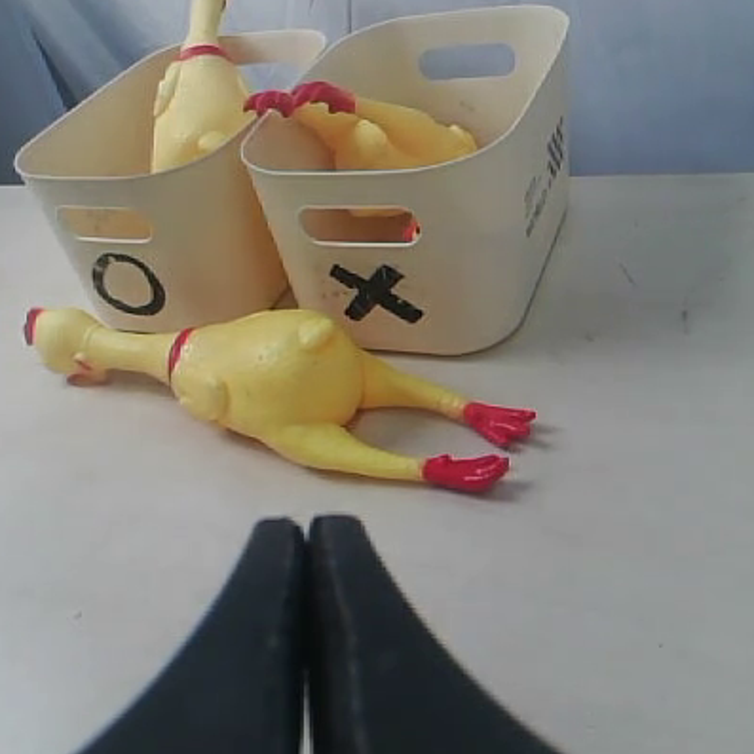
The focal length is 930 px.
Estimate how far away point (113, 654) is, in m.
0.480
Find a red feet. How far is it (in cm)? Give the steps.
Pixel: (475, 473)
Opposite edges: (424, 476), (506, 473)
Size in the image = sqrt((506 - 424)^2 + (476 - 473)^2) = 82 px
Actual size: about 4.4 cm
Depth = focal length * actual size / size in the image = 930 * 4.4 / 82 = 49.9 cm
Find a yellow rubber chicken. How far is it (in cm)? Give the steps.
Pixel: (282, 378)
Opposite edges: (255, 438), (300, 311)
Size in the image = sqrt((300 - 255)^2 + (438 - 311)^2) = 135 px
Actual size: about 8.2 cm
Depth = focal length * actual size / size in the image = 930 * 8.2 / 135 = 56.5 cm
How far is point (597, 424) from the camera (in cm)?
52.8
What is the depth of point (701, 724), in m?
0.380
